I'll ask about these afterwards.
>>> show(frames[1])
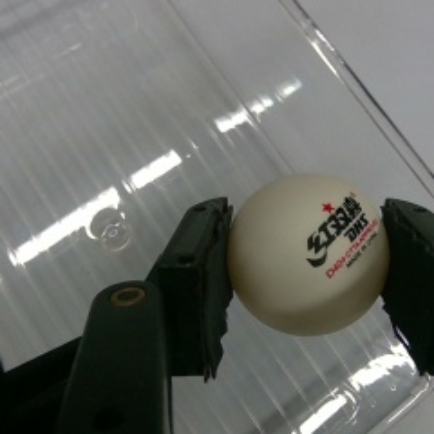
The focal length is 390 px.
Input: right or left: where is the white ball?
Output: right
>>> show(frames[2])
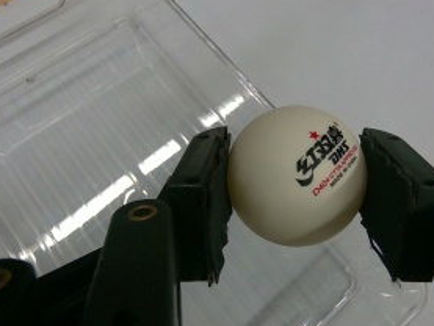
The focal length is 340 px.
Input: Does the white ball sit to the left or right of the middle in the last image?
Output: right
